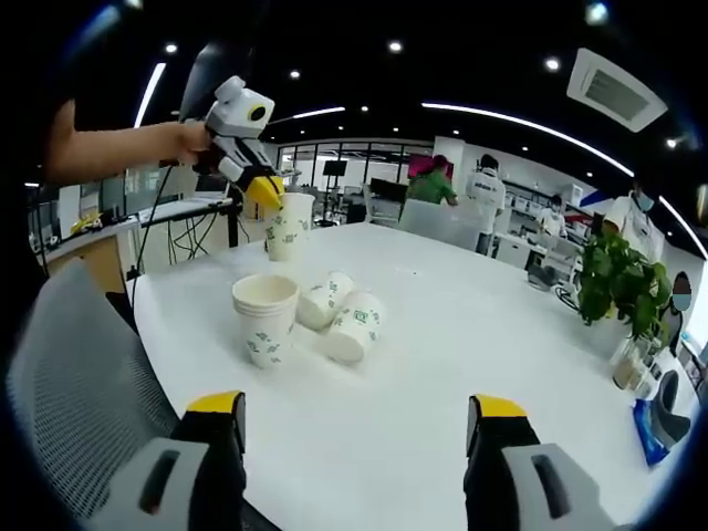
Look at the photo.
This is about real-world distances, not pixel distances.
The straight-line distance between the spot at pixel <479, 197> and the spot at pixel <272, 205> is 89.7 inches.
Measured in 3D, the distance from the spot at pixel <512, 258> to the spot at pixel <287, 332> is 110.2 inches.
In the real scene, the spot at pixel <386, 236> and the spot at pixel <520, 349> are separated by 31.3 inches, point to point.
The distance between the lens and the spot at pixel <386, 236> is 41.2 inches.
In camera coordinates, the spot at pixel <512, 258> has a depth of 88.9 inches.
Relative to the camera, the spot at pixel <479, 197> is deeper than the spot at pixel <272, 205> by 66.5 inches.
